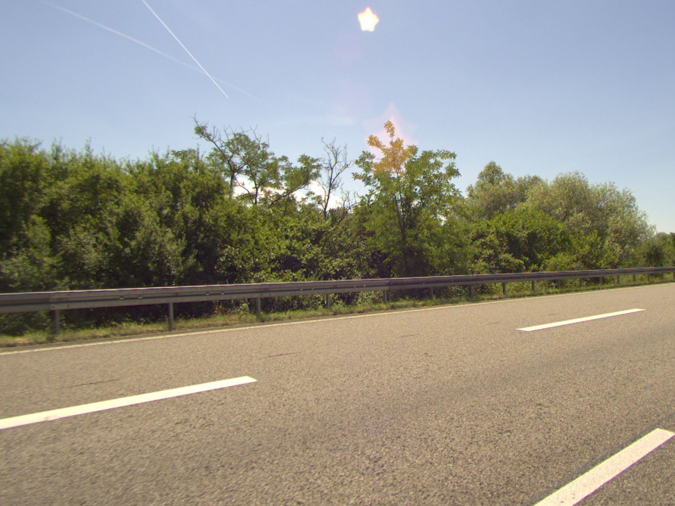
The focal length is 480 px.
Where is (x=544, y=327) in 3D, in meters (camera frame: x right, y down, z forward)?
(4.12, 1.41, 9.40)

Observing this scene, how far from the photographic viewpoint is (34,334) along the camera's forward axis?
8.44 metres

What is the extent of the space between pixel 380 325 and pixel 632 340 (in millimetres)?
4538

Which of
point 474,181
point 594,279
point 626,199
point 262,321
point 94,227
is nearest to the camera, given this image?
point 262,321

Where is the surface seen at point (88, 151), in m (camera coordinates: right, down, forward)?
(-6.28, -2.49, 12.61)

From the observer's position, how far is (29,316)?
1029cm

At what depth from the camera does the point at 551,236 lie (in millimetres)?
25281

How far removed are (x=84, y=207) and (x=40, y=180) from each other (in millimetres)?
1095

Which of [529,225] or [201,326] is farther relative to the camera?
[529,225]

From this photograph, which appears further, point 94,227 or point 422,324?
point 94,227

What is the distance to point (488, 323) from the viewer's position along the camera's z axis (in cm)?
1009

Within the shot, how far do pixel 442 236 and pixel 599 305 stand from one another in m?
5.67

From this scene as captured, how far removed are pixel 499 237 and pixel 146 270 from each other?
1766 centimetres

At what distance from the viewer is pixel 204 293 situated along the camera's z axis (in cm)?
1023

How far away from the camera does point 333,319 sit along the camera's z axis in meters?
10.8

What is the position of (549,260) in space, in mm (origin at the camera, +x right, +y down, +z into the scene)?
(10328, 345, 23098)

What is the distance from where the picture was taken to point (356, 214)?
23355mm

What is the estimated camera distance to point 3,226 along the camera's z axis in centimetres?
1092

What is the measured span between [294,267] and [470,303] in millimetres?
5633

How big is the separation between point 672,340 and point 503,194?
39.3 m

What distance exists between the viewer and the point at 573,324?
9777 millimetres

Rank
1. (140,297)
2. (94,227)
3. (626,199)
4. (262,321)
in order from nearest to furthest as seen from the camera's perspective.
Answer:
1. (140,297)
2. (262,321)
3. (94,227)
4. (626,199)

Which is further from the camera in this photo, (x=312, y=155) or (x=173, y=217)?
(x=312, y=155)
